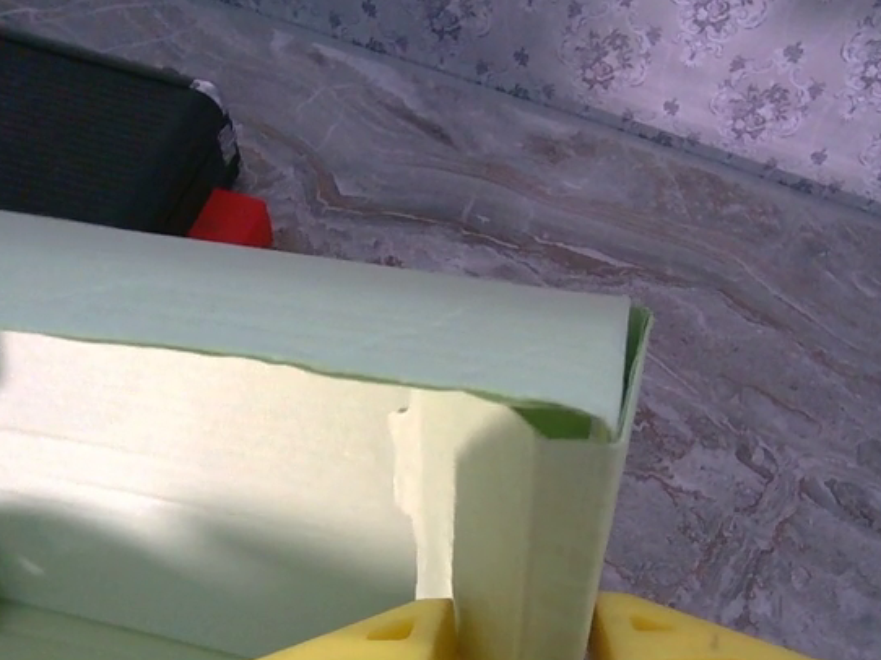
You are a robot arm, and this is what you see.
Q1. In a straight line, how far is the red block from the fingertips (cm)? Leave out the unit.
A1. 31.8

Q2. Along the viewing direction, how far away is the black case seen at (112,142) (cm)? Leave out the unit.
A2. 30.6

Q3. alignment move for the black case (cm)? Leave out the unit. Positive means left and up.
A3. [19.6, 4.9]

